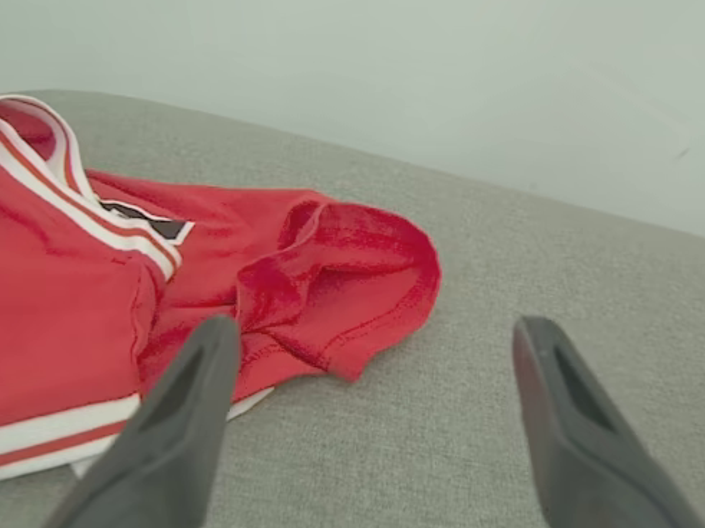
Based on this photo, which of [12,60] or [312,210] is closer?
[312,210]

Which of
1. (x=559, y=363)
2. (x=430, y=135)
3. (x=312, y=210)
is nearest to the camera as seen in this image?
(x=559, y=363)

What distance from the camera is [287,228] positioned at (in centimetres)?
29.0

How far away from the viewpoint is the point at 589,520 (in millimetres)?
74

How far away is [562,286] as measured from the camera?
0.357m

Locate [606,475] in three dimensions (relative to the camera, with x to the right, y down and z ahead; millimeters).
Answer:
(27, 22, 73)

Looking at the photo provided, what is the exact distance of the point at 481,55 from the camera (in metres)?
0.579

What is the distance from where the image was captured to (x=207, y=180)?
0.375 meters

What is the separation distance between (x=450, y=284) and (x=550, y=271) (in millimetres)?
68

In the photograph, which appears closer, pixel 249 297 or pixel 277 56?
pixel 249 297

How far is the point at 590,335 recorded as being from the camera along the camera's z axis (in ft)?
1.066

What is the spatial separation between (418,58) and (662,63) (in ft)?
0.665

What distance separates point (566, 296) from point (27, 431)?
249mm

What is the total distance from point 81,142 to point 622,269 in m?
0.310

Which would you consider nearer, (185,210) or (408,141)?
(185,210)

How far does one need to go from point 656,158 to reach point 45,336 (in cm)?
55.8

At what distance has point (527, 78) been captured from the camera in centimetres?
58.8

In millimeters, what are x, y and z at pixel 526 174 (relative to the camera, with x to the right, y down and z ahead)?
(158, -82, 638)

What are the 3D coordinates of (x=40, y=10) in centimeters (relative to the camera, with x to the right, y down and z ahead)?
(-26.0, -21.2, 58.5)

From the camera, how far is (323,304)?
28.5 cm

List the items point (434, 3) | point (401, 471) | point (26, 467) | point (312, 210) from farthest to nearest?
1. point (434, 3)
2. point (312, 210)
3. point (401, 471)
4. point (26, 467)

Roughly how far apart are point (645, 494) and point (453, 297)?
25.6 centimetres

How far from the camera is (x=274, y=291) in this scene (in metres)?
0.270
